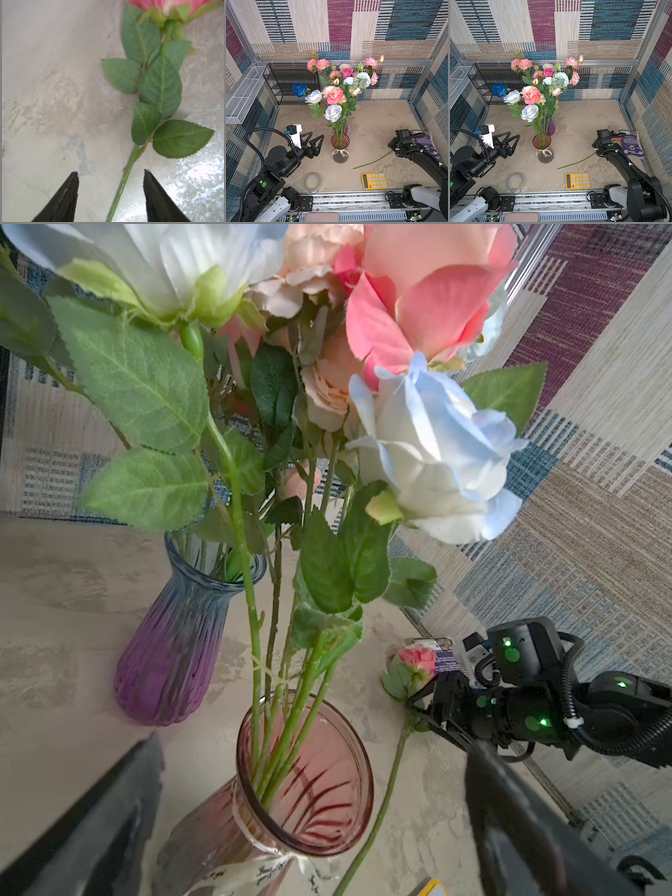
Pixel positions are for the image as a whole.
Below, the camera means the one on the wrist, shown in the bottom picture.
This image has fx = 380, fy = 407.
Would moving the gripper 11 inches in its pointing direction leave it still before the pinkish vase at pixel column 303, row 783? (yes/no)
No.

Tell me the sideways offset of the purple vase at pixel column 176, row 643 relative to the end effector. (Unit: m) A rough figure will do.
0.14 meters to the left.

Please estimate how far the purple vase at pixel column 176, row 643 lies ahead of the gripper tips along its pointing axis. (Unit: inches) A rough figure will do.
10 inches.

